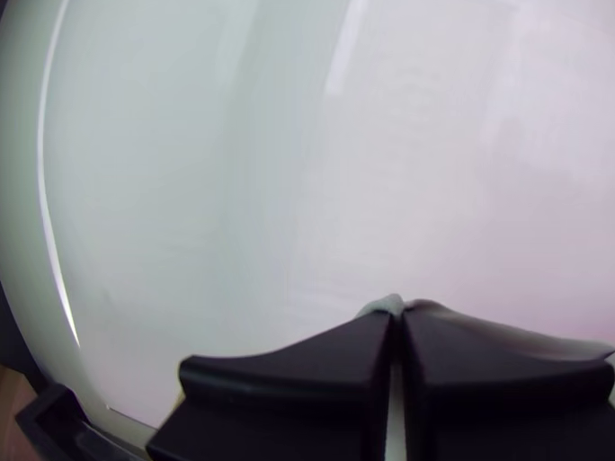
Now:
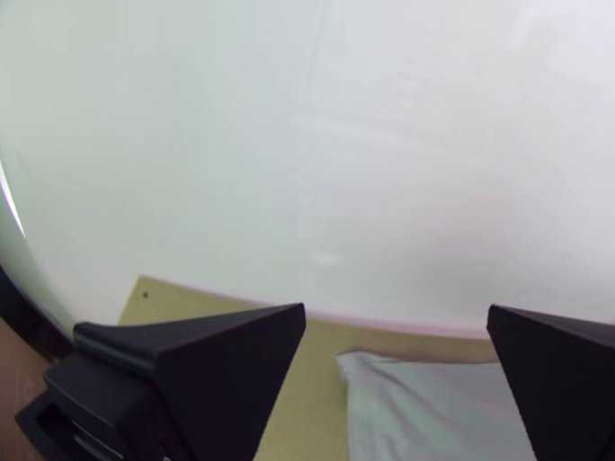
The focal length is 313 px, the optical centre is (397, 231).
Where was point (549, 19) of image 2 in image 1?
[396, 253]
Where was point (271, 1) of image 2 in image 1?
[272, 257]
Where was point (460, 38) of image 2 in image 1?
[354, 271]
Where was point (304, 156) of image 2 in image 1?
[292, 322]
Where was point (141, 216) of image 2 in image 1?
[201, 341]
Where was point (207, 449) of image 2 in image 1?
on the gripper
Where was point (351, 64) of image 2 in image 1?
[309, 285]
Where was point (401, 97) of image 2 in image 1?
[332, 298]
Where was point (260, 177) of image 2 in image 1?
[272, 330]
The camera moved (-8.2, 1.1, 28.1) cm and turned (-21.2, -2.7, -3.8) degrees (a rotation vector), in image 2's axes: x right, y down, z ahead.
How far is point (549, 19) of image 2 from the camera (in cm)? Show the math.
Same point in image 1: (396, 253)
Lens distortion: too large to triangulate
Estimated depth ≈ 15.7 cm
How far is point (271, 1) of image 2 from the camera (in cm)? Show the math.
Same point in image 1: (272, 257)
Lens distortion: too large to triangulate
Estimated depth ≈ 14.4 cm
